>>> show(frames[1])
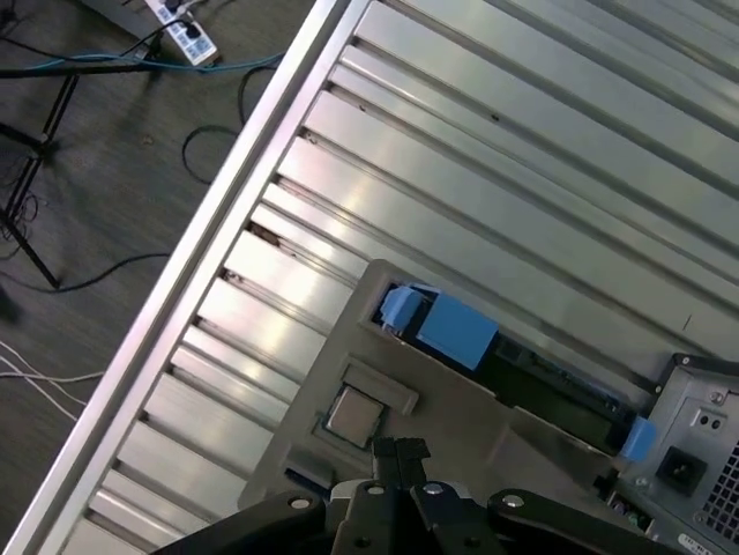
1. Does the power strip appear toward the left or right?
left
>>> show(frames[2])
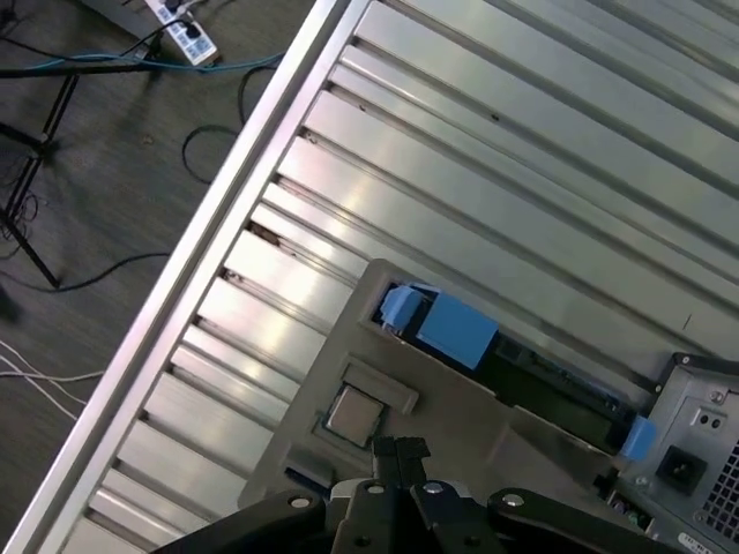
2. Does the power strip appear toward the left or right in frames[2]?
left
